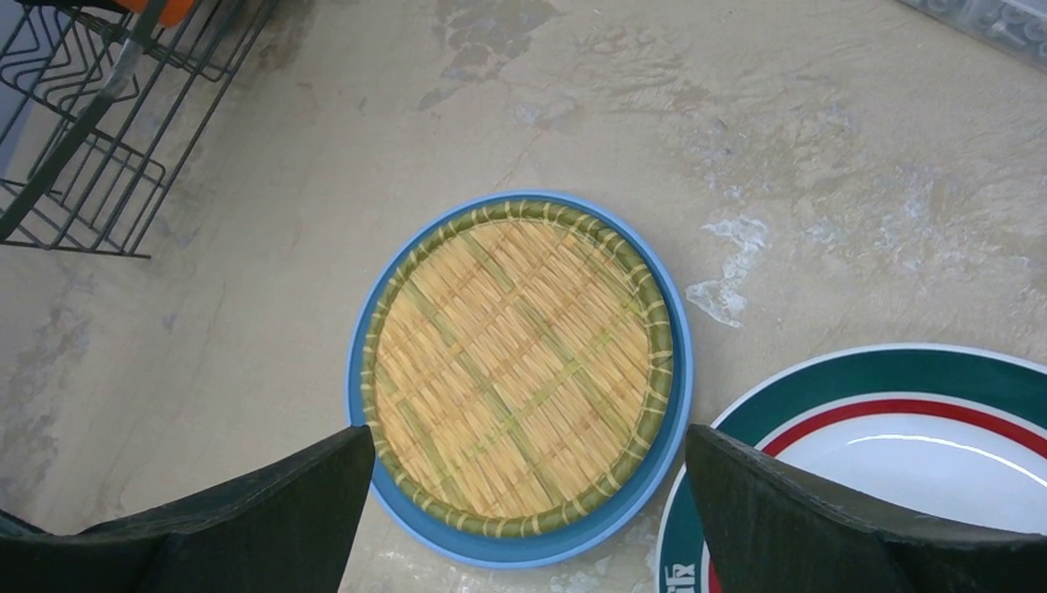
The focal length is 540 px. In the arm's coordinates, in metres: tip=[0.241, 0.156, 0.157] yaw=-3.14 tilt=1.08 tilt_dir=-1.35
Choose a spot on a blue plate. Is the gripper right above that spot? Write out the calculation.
Blue plate: at (492, 552)
Where the gripper would land: (623, 449)
Offset right in the image ≈ -0.068 m
Offset up in the image ≈ -0.048 m
Image right, in the arm's axes = (cos(yaw), sin(yaw)) = (cos(-3.14), sin(-3.14)) = (-1.000, -0.002)
Image up, in the arm's axes = (-sin(yaw), cos(yaw)) = (0.002, -1.000)
Move = offset right × image right + offset up × image up = -0.068 × (-1.000, -0.002) + (-0.048) × (0.002, -1.000) = (0.068, 0.048) m
New position = tip + move = (0.241, 0.156) + (0.068, 0.048) = (0.309, 0.204) m
Length of the move = √(0.068² + 0.048²) = 0.083 m
Lined up (within 0.02 m)? 0.083 ≥ 0.02, so no
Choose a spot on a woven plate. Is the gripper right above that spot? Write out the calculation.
Woven plate: at (517, 361)
Where the gripper would land: (623, 449)
Offset right in the image ≈ -0.058 m
Offset up in the image ≈ 0.048 m
Image right, in the arm's axes = (cos(yaw), sin(yaw)) = (cos(-3.14), sin(-3.14)) = (-1.000, -0.002)
Image up, in the arm's axes = (-sin(yaw), cos(yaw)) = (0.002, -1.000)
Move = offset right × image right + offset up × image up = -0.058 × (-1.000, -0.002) + 0.048 × (0.002, -1.000) = (0.058, -0.048) m
New position = tip + move = (0.241, 0.156) + (0.058, -0.048) = (0.299, 0.108) m
Length of the move = √(0.058² + (-0.048)²) = 0.075 m
Lined up (within 0.02 m)? 0.075 ≥ 0.02, so no
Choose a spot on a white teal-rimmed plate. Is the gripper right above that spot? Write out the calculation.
White teal-rimmed plate: at (910, 420)
Where the gripper would land: (623, 449)
Offset right in the image ≈ 0.119 m
Offset up in the image ≈ 0.009 m
Image right, in the arm's axes = (cos(yaw), sin(yaw)) = (cos(-3.14), sin(-3.14)) = (-1.000, -0.002)
Image up, in the arm's axes = (-sin(yaw), cos(yaw)) = (0.002, -1.000)
Move = offset right × image right + offset up × image up = 0.119 × (-1.000, -0.002) + 0.009 × (0.002, -1.000) = (-0.119, -0.009) m
New position = tip + move = (0.241, 0.156) + (-0.119, -0.009) = (0.122, 0.147) m
Length of the move = √((-0.119)² + (-0.009)²) = 0.119 m
Lined up (within 0.02 m)? 0.119 ≥ 0.02, so no
